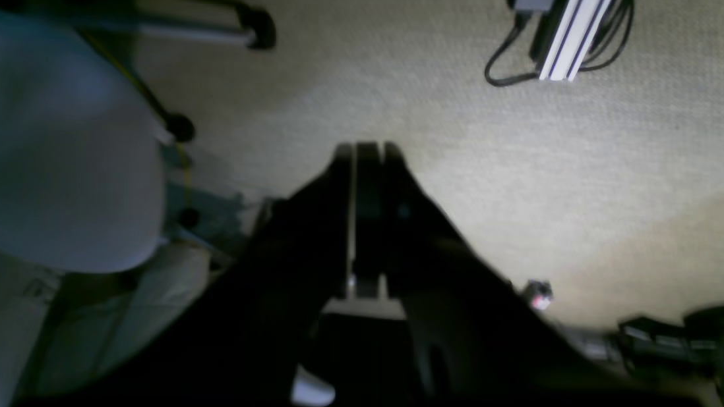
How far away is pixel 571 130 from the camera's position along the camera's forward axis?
2.376 feet

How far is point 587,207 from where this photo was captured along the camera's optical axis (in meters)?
0.865

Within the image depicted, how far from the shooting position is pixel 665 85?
0.612 meters

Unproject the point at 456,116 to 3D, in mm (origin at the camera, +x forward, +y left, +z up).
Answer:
(778, -207, 189)

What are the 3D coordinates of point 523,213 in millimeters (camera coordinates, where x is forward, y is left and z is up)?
(934, -426, -27)

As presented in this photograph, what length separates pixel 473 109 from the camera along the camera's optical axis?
2.478ft

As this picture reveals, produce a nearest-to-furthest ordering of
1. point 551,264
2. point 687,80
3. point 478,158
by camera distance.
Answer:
point 687,80
point 478,158
point 551,264

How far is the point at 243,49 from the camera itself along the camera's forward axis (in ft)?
2.582

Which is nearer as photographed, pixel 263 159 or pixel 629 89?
pixel 629 89

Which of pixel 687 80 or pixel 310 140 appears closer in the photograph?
pixel 687 80

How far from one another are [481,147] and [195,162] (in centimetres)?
84.0

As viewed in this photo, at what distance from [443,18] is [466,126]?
0.236 metres

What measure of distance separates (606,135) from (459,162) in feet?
0.991

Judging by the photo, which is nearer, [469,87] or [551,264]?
[469,87]

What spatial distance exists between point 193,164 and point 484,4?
91.9cm

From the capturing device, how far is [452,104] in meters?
0.761

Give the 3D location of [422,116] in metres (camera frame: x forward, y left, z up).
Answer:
(0.803, -0.136, 0.197)

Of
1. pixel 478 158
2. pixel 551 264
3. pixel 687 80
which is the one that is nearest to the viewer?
pixel 687 80

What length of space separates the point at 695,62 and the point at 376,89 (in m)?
0.563

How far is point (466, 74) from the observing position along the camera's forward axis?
706 mm

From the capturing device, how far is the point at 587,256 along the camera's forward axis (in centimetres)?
99.6

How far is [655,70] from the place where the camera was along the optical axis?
598 millimetres

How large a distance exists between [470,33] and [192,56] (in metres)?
0.617
